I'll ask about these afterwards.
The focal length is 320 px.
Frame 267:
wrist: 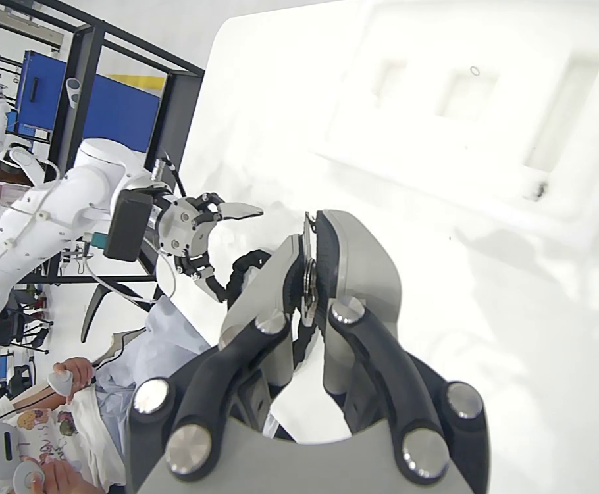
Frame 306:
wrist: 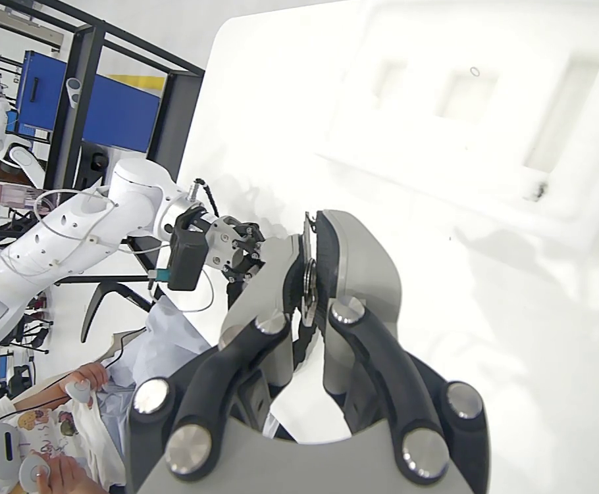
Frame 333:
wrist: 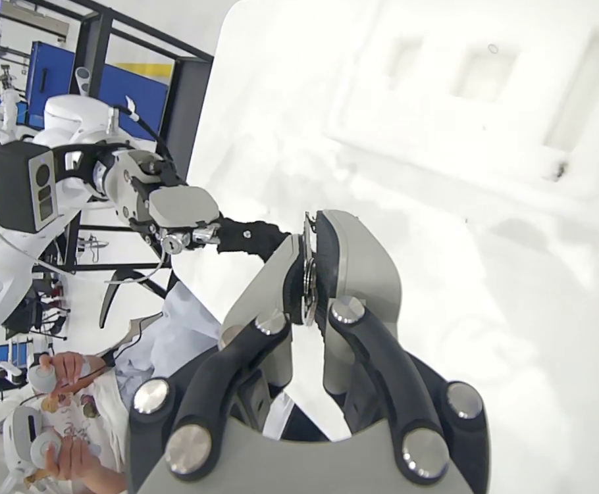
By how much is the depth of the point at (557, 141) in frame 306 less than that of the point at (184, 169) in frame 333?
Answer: 92.0 centimetres
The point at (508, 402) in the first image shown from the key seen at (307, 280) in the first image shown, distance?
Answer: 27.8 centimetres
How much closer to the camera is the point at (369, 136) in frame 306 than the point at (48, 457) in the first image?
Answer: 39.9 centimetres
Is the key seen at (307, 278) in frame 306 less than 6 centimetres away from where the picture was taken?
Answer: no
